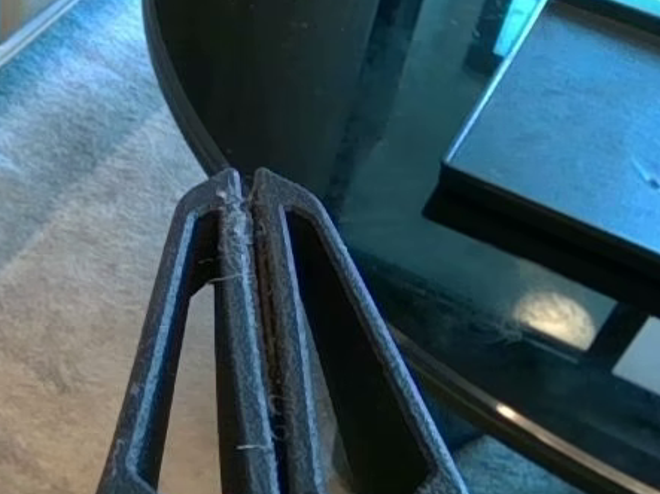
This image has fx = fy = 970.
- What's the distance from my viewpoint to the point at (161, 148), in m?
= 1.249
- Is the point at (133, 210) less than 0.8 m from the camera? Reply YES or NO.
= NO
